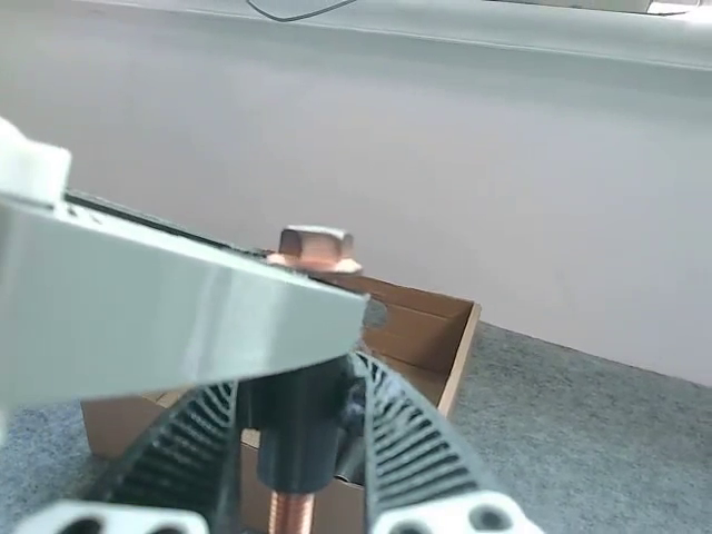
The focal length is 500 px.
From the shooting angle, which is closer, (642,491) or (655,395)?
(642,491)

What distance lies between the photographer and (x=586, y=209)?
0.416 meters

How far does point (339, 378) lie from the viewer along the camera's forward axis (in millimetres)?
113

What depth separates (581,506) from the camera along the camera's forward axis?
0.299 metres

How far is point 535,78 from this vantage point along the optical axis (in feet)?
1.294

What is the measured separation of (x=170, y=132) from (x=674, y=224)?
0.502 metres

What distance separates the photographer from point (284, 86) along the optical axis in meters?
0.485

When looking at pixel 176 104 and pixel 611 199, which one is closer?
pixel 611 199

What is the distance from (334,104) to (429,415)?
0.416m

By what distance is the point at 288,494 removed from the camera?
0.385 feet

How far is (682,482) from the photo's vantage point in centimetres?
32.4

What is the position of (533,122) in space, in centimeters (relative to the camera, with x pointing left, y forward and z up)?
(-13.6, 40.8, 11.7)

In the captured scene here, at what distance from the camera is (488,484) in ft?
0.270

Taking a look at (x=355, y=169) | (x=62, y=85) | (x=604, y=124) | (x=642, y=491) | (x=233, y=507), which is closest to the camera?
(x=233, y=507)

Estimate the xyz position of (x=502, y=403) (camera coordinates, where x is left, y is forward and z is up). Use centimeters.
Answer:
(-10.5, 38.5, -10.4)

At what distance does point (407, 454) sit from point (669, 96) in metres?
0.381

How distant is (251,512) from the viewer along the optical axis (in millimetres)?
239

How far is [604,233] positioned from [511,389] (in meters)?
0.151

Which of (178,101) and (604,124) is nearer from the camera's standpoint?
(604,124)

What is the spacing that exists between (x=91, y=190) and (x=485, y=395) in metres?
0.557

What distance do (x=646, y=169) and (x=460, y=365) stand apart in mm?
226

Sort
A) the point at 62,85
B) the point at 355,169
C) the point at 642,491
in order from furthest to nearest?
the point at 62,85 → the point at 355,169 → the point at 642,491

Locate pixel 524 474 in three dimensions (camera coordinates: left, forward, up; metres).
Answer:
(-0.101, 0.319, -0.131)
